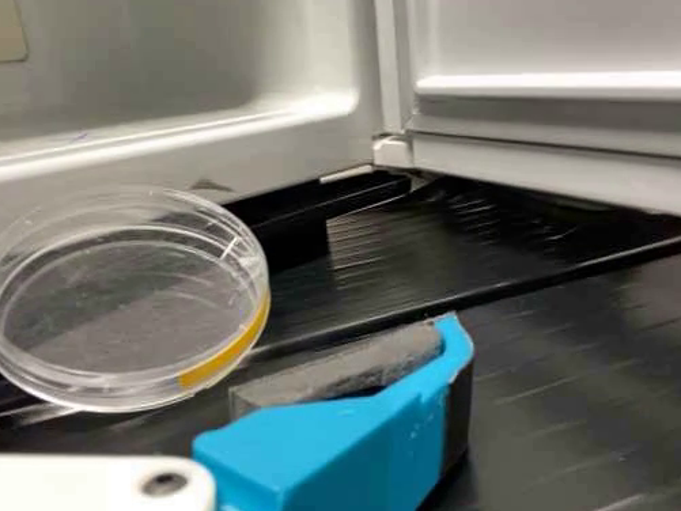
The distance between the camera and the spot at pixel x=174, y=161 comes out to 27 cm.
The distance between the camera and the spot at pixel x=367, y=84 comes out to 34 cm.
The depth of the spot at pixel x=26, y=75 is 47 cm.
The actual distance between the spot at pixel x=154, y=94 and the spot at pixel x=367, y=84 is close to 24 cm.
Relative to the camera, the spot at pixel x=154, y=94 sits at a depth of 51 cm.
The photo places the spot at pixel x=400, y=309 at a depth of 25 cm.
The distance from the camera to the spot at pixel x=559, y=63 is 23 cm.
